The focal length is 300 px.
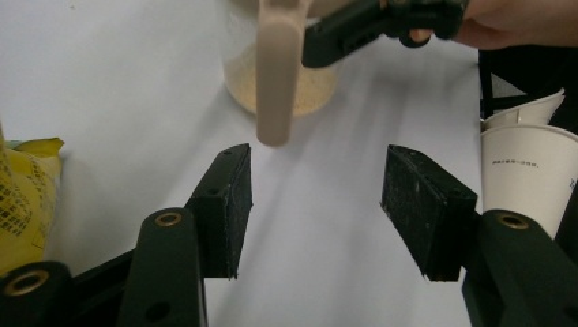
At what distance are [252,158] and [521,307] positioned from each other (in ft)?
0.53

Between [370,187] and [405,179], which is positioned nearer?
[405,179]

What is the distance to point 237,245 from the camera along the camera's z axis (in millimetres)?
87

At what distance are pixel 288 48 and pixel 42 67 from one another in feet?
0.55

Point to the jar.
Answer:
(300, 87)

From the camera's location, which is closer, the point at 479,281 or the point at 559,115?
the point at 479,281

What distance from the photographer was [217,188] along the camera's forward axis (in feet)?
0.25

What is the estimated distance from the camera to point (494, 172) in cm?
24.3

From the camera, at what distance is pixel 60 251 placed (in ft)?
0.46

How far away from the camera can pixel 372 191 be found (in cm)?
21.1

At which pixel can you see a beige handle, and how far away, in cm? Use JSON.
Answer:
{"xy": [276, 75], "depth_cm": 12.4}

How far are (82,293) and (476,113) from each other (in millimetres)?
329

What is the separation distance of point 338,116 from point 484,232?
6.89 inches

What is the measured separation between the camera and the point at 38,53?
0.18 meters

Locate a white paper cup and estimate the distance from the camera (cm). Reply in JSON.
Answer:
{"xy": [524, 169], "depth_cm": 23.4}

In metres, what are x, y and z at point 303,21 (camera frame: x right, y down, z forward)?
(0.006, -0.057, 0.118)

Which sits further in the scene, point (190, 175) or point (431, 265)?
point (190, 175)

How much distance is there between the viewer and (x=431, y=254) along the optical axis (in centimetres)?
7.7

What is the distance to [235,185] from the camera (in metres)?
0.09

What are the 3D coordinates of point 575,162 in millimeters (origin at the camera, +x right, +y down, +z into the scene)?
(231, -1, 236)
